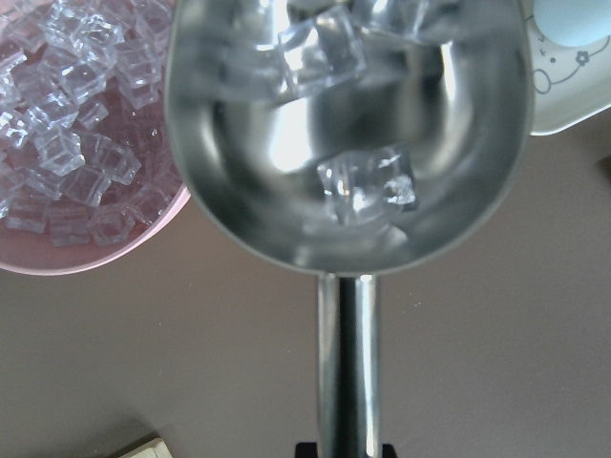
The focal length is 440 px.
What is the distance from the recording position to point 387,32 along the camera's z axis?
122mm

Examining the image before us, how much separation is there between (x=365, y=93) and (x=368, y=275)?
5.2 cm

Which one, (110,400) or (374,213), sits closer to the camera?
(374,213)

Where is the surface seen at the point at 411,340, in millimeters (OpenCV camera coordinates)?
(80, 86, 336)

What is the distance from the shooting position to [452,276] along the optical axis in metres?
0.333

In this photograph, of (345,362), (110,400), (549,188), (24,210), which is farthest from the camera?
(110,400)

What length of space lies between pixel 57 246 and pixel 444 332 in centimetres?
28.2

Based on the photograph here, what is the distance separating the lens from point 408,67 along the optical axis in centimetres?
12.3

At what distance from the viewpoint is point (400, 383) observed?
33.8 cm

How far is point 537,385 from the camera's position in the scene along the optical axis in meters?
0.329

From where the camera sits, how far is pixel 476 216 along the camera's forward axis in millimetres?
116

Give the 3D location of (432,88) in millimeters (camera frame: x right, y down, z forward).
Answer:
(35, -39, 122)

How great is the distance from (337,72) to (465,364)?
0.280 m

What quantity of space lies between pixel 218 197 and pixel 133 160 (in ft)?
0.745

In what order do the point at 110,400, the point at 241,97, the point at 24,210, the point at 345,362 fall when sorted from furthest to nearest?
the point at 110,400 > the point at 24,210 > the point at 241,97 > the point at 345,362

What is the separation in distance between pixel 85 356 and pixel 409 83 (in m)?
0.348

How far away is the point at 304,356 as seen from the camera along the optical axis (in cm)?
34.4

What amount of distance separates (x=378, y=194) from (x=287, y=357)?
0.833 ft

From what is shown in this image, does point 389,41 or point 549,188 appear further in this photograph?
point 549,188

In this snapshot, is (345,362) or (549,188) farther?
(549,188)

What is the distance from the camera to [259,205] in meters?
0.122

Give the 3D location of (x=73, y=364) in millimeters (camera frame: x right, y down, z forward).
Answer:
(-190, 112, 361)

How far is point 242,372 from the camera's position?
34.9 cm
